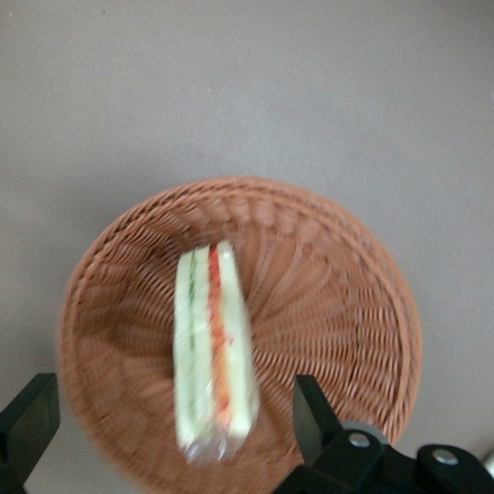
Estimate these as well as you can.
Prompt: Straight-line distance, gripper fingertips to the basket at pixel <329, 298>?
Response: 22.1 cm.

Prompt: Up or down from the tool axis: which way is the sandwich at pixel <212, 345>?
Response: Down.

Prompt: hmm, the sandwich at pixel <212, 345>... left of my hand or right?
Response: Right.

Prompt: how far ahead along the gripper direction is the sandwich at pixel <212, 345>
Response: 11.3 cm.

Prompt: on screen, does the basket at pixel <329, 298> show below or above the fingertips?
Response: Above.

